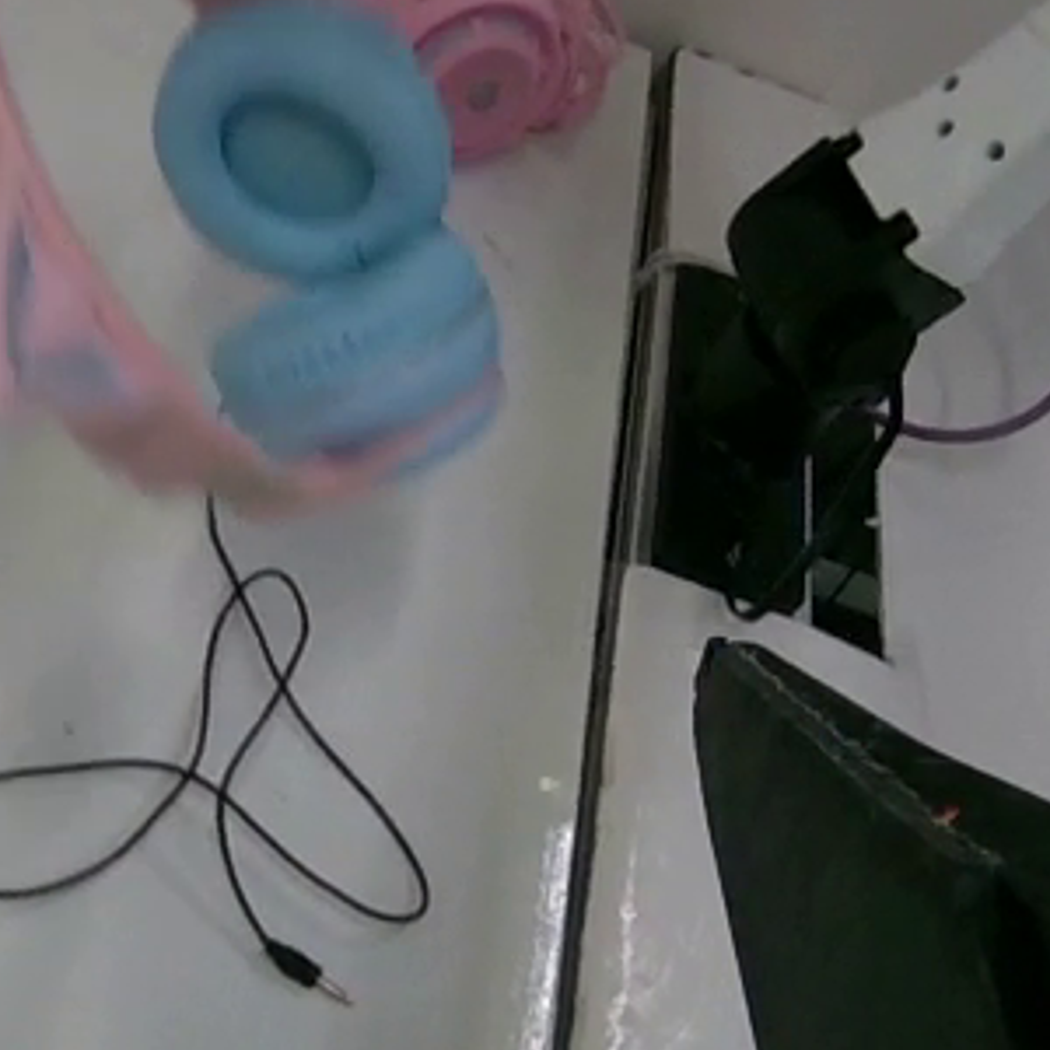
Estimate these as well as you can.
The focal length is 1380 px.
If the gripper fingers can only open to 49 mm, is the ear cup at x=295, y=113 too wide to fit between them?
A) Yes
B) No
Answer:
A
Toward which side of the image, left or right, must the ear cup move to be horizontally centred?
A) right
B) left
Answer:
A
